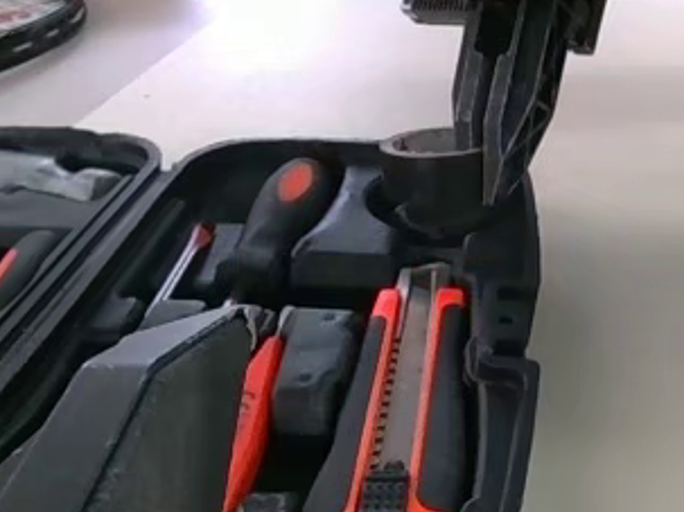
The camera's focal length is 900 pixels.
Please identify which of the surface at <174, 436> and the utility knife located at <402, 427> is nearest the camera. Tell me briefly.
The surface at <174, 436> is nearer the lens.
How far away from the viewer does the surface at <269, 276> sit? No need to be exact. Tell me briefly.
Roughly 29 cm from the viewpoint.
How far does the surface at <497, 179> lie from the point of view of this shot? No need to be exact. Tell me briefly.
29 cm.
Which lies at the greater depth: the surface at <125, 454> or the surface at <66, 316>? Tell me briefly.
The surface at <66, 316>, I'd say.
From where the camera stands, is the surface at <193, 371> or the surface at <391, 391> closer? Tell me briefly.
That's the surface at <193, 371>.
